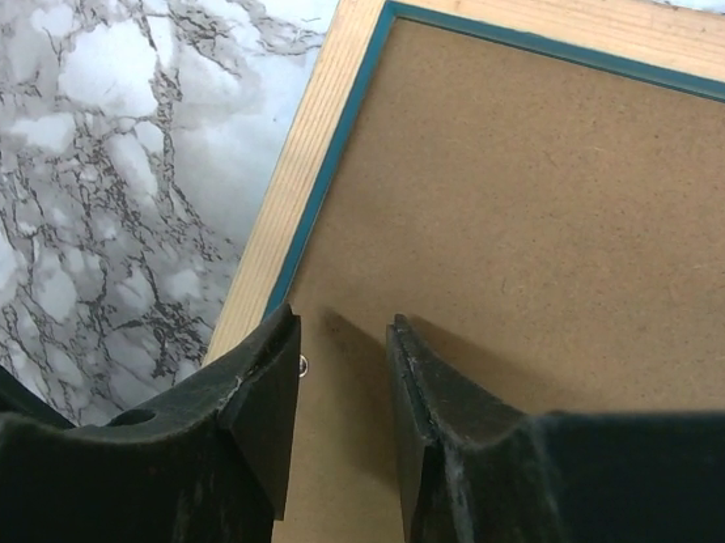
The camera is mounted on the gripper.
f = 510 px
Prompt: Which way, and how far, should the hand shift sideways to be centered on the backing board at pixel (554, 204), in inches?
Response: Right by 2.3 inches.

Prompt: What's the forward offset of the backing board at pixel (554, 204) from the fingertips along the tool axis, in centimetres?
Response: 1.9 centimetres.

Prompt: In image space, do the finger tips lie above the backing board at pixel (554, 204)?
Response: No.

